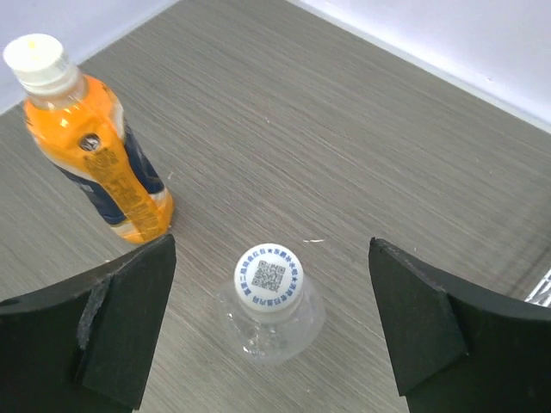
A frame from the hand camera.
**Question:** Depth ordering question: the orange bottle at pixel 112,175 in front of the white printed cap at pixel 269,272 relative to the camera? Yes or no?
**Answer:** No

**Question:** Depth ordering question: the spot at pixel 210,85 in front of the spot at pixel 442,194 relative to the camera? Yes or no?
**Answer:** No

**Question:** Depth ordering question: the spot at pixel 235,346 in front of the spot at pixel 411,237 relative to the camera? Yes or no?
**Answer:** Yes

**Question:** Depth ordering question: the spot at pixel 250,178 in front of the spot at pixel 77,345 relative to the camera? Yes or no?
**Answer:** No

